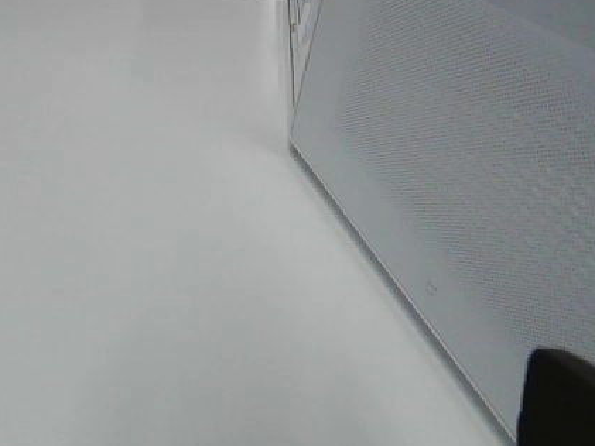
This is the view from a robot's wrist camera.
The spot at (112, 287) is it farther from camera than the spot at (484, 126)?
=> Yep
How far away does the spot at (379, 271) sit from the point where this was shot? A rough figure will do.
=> About 18 inches
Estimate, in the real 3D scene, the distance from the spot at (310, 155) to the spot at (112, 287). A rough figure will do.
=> About 7 inches
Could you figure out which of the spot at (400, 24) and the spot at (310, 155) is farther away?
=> The spot at (310, 155)
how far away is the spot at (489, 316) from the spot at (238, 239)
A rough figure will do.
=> About 7 inches
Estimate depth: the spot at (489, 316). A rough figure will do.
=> About 15 inches
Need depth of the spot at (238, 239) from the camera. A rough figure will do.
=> About 18 inches
